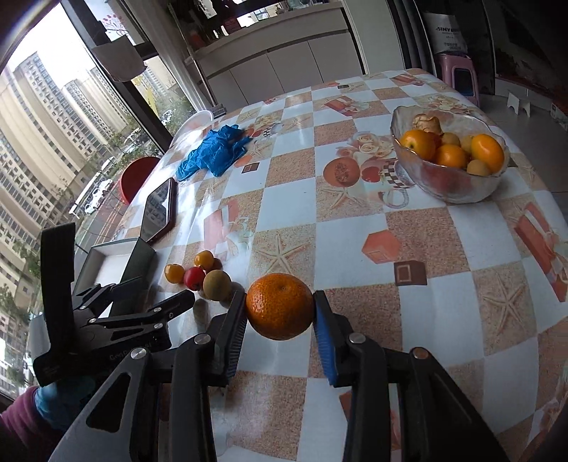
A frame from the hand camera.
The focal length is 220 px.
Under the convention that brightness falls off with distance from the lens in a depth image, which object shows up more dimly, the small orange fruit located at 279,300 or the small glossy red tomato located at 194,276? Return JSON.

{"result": "the small glossy red tomato"}

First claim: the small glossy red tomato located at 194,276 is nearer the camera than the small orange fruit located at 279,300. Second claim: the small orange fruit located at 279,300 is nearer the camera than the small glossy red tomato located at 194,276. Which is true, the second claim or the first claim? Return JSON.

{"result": "the second claim"}

